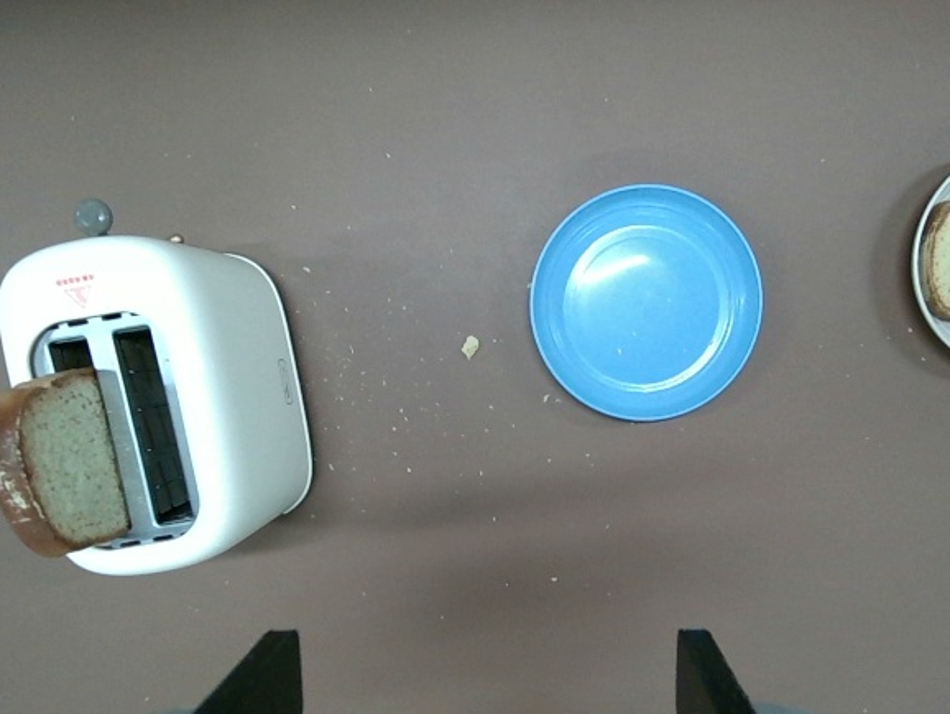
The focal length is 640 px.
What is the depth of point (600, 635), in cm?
59.5
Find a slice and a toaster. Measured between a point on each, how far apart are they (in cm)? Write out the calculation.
Slice: at (63, 505), depth ≈ 36.2 cm
Toaster: at (181, 328), depth ≈ 40.4 cm
Offset in the image plane ≈ 11.6 cm
Depth offset = 40.4 - 36.2 = 4.2 cm
Distance = √(offset in the image plane² + depth offset²) = √(11.6² + 4.2²) = 12.3 cm
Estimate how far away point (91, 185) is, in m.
0.55
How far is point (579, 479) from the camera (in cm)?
58.0
